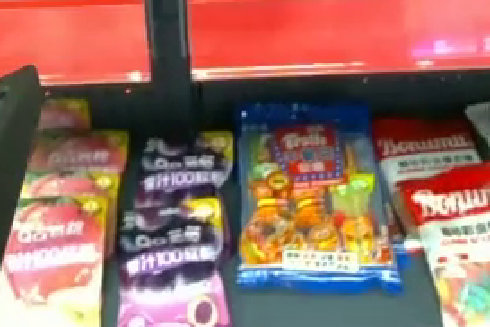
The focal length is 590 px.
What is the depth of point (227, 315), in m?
0.566
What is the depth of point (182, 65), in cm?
27.5
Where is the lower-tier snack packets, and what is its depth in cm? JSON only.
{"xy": [309, 196], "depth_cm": 63.2}
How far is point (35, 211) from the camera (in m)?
0.620
